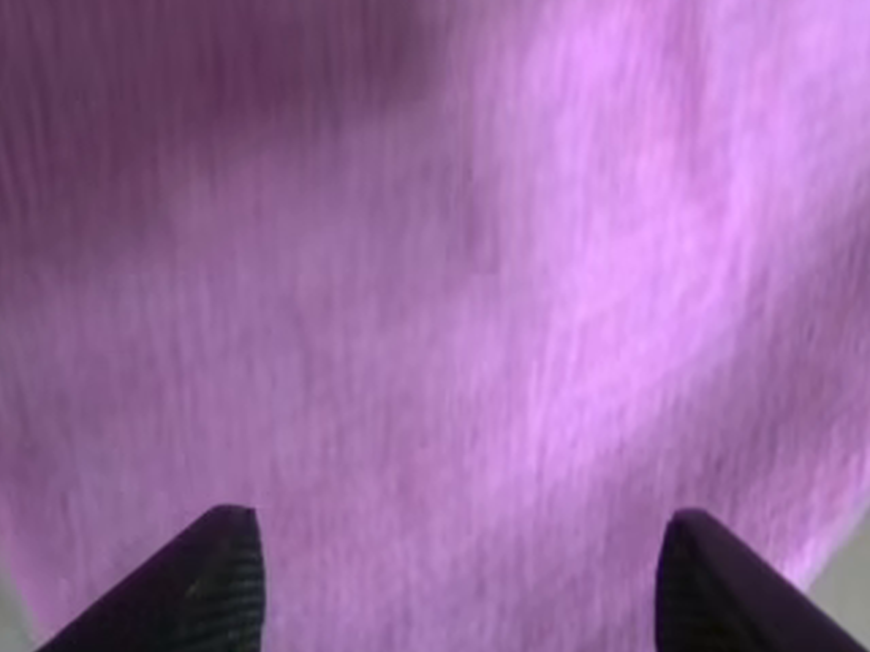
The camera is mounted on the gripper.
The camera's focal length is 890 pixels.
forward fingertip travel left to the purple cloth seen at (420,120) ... 8.0 cm.
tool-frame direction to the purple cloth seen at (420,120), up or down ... Up.
